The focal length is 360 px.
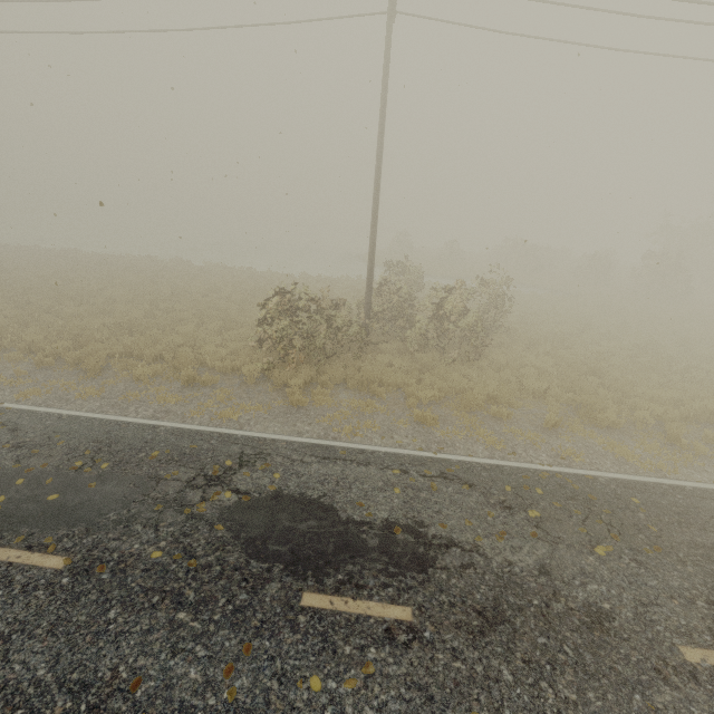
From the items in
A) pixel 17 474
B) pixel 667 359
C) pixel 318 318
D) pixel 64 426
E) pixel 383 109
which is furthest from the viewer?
pixel 667 359

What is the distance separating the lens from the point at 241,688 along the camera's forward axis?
4000 millimetres

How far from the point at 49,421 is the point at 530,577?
10421mm

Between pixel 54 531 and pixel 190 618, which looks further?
pixel 54 531

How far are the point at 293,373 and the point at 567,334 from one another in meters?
13.9

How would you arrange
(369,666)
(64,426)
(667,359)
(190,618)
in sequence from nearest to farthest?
(369,666), (190,618), (64,426), (667,359)

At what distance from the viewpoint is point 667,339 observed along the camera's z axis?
1745 cm

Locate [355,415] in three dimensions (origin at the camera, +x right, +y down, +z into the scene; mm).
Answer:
(-46, 1594, 9719)

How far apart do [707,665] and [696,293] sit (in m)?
33.6

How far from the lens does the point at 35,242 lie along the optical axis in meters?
34.3

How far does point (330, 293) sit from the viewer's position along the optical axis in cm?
2064

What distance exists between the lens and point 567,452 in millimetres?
8664

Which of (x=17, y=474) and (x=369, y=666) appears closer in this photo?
(x=369, y=666)

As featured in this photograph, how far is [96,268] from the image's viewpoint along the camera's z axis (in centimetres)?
2367

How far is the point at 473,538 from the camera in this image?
6.02 metres

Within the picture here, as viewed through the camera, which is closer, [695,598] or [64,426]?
[695,598]

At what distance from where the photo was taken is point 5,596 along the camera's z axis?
186 inches

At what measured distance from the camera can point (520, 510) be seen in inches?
263

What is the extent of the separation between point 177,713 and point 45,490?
15.5 feet

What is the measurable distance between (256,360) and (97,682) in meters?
8.89

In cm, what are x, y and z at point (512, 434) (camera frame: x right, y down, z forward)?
(408, 203, 937)
